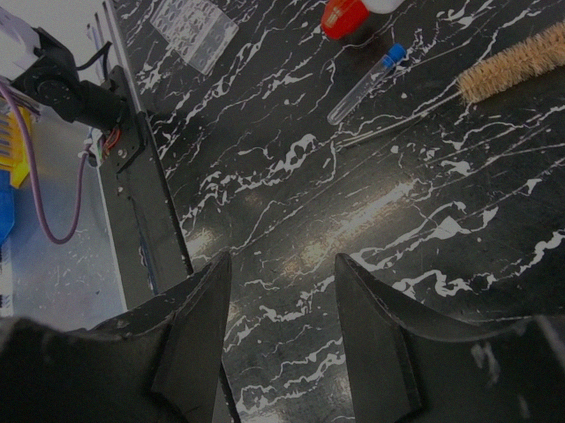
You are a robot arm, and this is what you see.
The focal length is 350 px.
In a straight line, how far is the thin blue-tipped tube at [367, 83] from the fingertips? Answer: approx. 0.233 m
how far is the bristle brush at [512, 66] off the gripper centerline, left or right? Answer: right: 0.159 m
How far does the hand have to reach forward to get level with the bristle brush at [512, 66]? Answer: approx. 0.150 m
